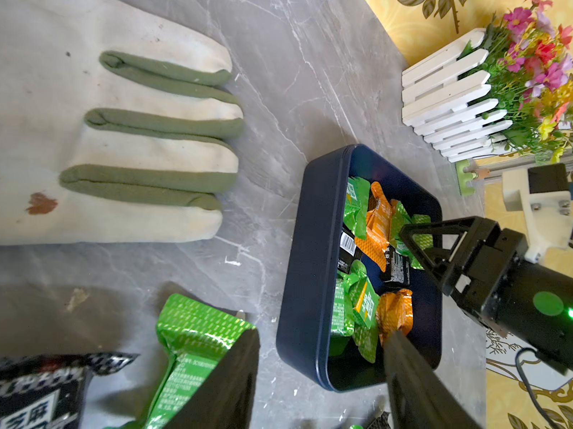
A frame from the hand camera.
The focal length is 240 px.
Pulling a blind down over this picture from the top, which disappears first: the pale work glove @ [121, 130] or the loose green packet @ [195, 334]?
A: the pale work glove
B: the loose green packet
A
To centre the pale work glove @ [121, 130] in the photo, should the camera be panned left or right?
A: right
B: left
B
